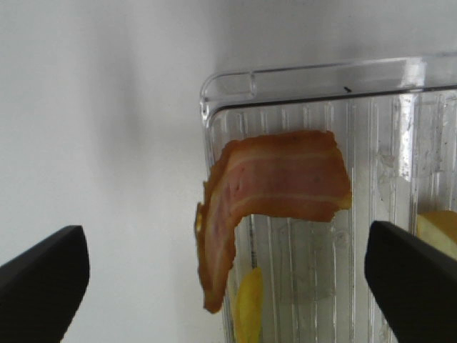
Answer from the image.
Depth reading at the bacon strip? Tell me briefly.
Answer:
That's 18.7 cm.
How far apart sideways are the gripper tips and the bacon strip, and in what direction? Tell me briefly.
Answer:
Should be 3.5 cm to the right.
